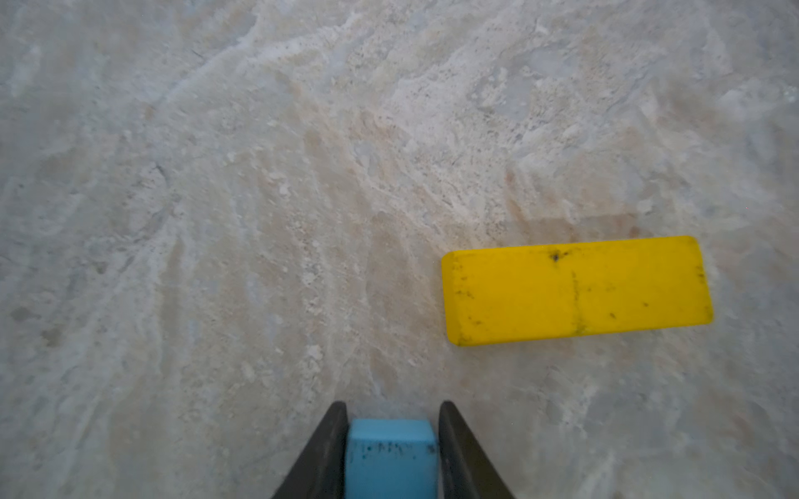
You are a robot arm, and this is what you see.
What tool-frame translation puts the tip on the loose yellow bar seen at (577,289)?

0.062 m to the right; 0.035 m up; 0.018 m forward

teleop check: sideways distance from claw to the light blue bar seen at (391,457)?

0.001 m to the left

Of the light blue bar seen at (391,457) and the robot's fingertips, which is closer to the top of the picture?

the robot's fingertips

